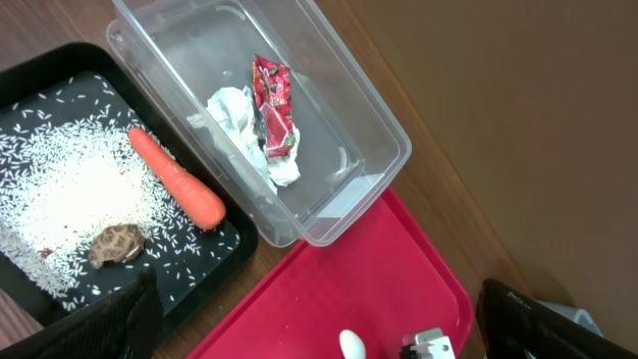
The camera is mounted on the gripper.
Work out how far the black tray @ <213, 249> is from the carrot @ <176, 178>. Answer in inches. 3.5
What's the distance from my viewpoint to the carrot @ <176, 178> (inches)? 13.5
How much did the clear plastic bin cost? I can't tell its price from a photo.
How far from the red-and-white wrapper @ <273, 102> is the spot at pixel <185, 133> (inches)? 4.4
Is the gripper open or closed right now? The gripper is open, with its two black fingers far apart.
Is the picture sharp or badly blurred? Fairly sharp
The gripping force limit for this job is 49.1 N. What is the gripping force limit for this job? 49.1 N
